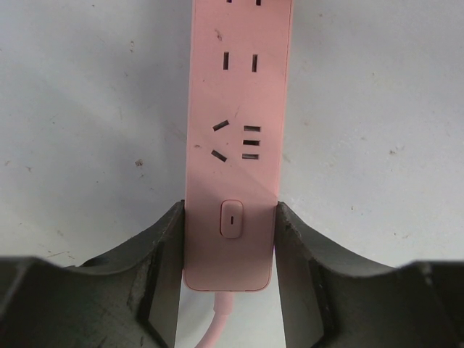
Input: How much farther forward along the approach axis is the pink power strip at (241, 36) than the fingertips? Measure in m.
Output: about 0.043 m
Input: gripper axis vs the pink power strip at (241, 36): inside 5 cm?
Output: no
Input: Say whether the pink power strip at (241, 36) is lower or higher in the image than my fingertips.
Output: higher
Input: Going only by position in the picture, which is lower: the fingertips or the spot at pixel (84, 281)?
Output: the spot at pixel (84, 281)
